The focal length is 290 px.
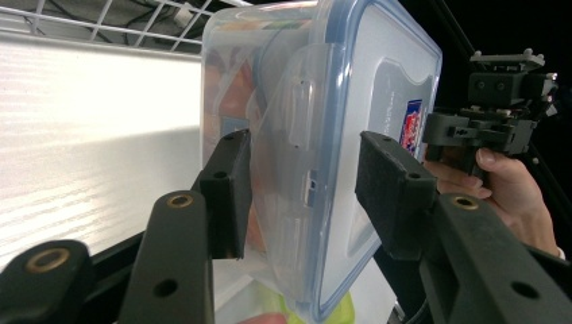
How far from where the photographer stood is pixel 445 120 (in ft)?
0.757

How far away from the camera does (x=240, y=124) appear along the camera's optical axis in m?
0.147

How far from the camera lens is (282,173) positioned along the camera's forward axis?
13.1cm

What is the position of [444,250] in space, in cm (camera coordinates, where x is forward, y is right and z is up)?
(7.2, 3.9, -2.2)

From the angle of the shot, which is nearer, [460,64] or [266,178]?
[266,178]

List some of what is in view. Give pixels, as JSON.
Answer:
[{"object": "clear box", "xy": [324, 135]}]

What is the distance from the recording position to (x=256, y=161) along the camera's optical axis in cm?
14.2

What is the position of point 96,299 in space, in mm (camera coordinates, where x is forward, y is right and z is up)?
(62, -40, -29)

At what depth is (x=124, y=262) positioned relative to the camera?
73 millimetres

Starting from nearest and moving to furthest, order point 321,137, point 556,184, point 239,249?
point 239,249 < point 321,137 < point 556,184

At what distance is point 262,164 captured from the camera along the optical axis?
5.53 inches

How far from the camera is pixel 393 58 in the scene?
17.8 centimetres

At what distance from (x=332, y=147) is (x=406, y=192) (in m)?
0.039

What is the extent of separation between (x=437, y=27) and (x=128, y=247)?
1215 millimetres

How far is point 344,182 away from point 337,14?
74 mm

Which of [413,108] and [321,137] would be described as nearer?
[321,137]

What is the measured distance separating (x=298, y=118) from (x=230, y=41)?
57 millimetres

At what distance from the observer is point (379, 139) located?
107 mm
